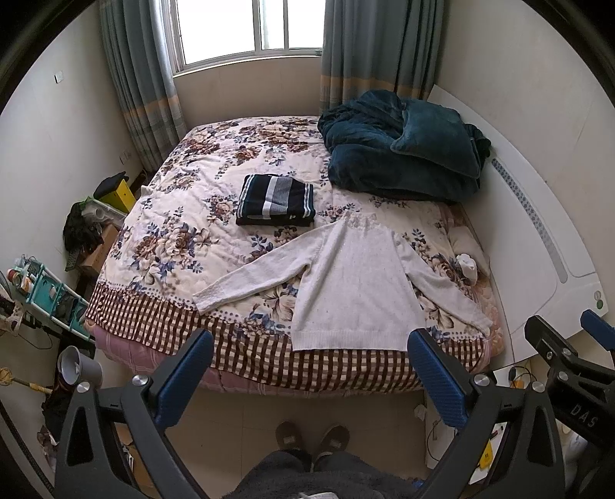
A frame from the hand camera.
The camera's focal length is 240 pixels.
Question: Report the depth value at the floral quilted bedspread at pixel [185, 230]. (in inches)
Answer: 37 inches

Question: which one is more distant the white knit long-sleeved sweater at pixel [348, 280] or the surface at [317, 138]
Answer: the surface at [317, 138]

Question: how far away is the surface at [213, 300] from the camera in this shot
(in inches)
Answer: 30 inches

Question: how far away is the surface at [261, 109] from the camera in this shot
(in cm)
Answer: 170 centimeters

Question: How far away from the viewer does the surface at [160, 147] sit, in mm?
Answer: 1822 millimeters

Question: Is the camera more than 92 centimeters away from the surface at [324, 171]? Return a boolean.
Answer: true

